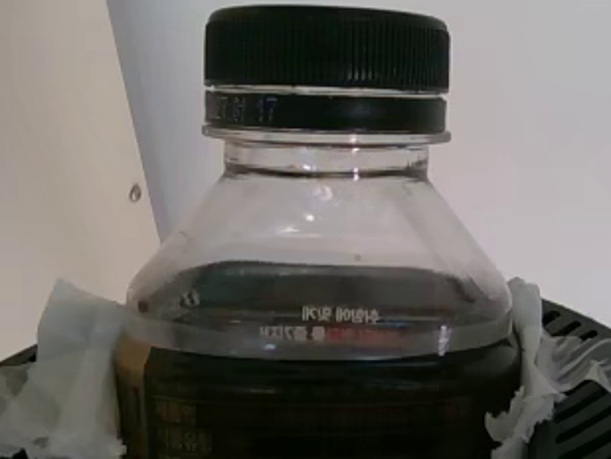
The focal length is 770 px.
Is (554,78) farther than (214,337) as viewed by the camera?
Yes

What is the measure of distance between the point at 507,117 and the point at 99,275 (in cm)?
33.5

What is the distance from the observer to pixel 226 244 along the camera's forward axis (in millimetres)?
103

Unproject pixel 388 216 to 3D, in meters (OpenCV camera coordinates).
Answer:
(0.011, -0.002, 0.103)

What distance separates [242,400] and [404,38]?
50mm

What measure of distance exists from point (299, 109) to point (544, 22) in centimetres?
39.5

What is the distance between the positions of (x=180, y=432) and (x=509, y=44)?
42.4 cm

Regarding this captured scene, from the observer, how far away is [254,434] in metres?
0.09

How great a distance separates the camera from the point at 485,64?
1.587 ft

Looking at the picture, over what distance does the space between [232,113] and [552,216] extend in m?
0.48

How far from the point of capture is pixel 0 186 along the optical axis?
1.564ft

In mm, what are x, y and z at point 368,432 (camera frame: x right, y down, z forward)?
(7, 24, 89)

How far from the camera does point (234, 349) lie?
0.09 meters

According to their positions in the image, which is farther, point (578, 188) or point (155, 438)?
point (578, 188)

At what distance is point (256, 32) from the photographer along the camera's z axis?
0.10 meters

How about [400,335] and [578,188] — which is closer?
[400,335]

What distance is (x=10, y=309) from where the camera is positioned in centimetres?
51.8

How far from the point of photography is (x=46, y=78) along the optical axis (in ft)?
1.60

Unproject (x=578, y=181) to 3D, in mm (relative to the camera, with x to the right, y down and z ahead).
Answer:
(187, -33, 516)

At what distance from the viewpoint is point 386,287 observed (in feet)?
0.32

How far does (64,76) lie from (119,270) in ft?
0.64
